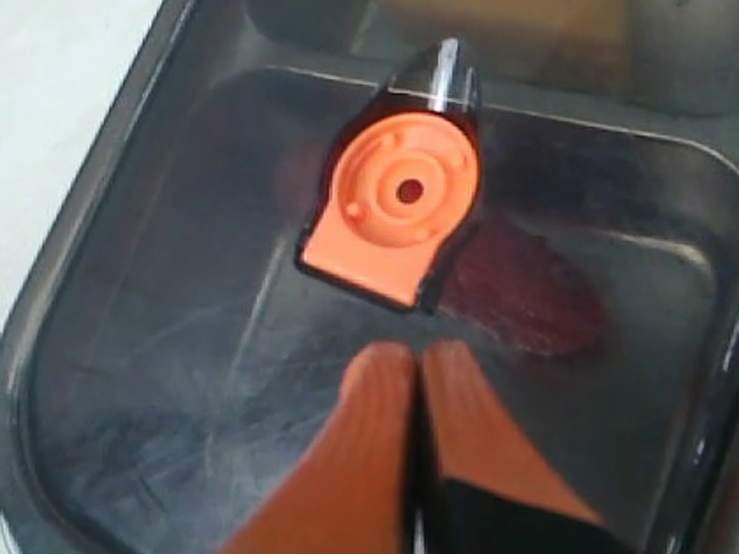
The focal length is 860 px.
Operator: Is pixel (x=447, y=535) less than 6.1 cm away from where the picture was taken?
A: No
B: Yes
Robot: A
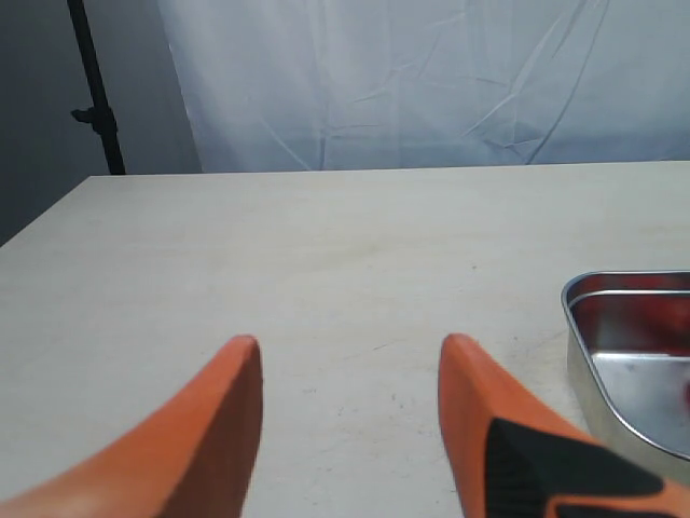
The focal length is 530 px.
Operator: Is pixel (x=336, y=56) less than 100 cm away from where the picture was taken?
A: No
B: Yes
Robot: B
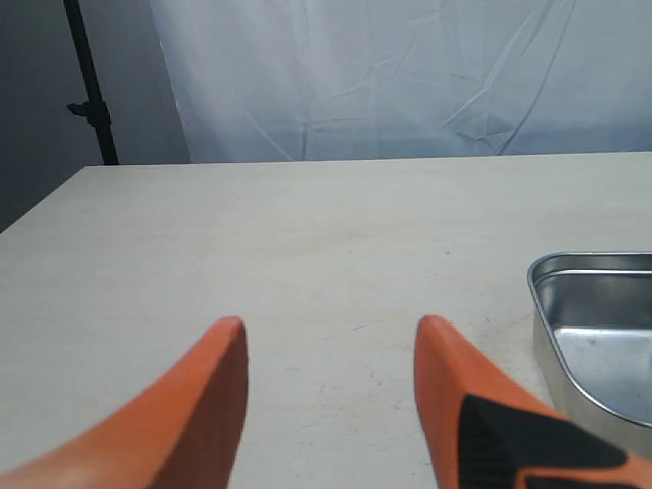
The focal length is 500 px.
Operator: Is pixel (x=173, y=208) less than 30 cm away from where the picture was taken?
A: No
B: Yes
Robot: A
